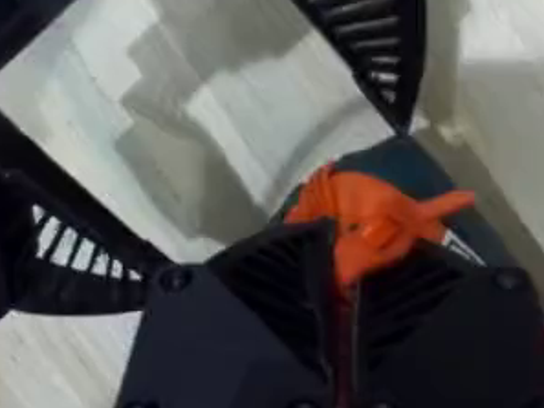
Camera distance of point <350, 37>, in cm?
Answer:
19.5 centimetres
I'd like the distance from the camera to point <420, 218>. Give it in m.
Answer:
0.190 metres
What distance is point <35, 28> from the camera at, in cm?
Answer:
16.5 centimetres
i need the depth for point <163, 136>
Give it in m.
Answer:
0.349 metres
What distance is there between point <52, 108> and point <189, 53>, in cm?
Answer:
8.2 centimetres
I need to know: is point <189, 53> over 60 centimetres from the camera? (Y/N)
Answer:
N
